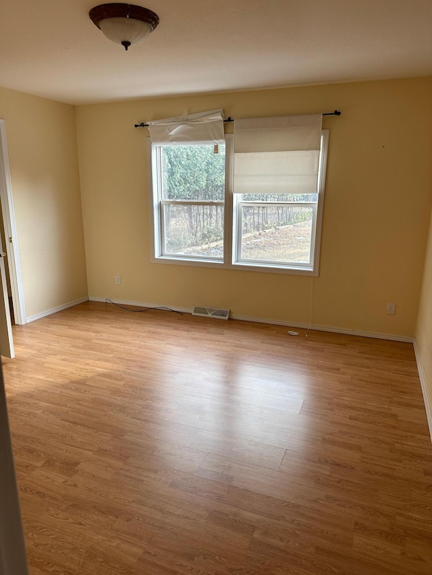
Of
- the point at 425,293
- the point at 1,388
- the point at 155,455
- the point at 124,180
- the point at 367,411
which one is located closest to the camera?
the point at 1,388

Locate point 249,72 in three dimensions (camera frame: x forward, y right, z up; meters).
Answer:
(3.37, 0.29, 1.84)

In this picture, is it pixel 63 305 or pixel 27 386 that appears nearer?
pixel 27 386

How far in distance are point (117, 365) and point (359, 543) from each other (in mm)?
2306

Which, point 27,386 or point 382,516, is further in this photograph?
point 27,386

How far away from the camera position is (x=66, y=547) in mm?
1683

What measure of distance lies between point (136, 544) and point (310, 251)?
3218 mm

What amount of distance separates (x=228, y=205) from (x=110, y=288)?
1999 millimetres

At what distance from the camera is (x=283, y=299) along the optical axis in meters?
4.35

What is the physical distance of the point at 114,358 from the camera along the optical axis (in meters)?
3.54

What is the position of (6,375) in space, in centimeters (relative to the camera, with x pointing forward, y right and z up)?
(324, -172, -72)

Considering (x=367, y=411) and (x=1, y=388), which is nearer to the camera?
(x=1, y=388)

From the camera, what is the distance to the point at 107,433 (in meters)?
2.46

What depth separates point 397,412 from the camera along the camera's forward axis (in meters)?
2.71

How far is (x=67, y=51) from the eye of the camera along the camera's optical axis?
2869mm

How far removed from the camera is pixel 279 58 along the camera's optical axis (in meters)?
2.99

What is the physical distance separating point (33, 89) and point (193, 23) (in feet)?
7.95

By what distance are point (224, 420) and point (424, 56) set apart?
3.01m

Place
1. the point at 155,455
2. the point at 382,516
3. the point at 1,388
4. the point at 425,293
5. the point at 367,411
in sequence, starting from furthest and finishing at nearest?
the point at 425,293 > the point at 367,411 > the point at 155,455 > the point at 382,516 > the point at 1,388

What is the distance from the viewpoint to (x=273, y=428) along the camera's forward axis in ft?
8.27

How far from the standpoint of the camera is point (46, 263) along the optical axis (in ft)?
15.3

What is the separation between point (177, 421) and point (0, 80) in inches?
137

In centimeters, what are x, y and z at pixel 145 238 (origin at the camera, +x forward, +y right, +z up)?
(484, -86, 60)
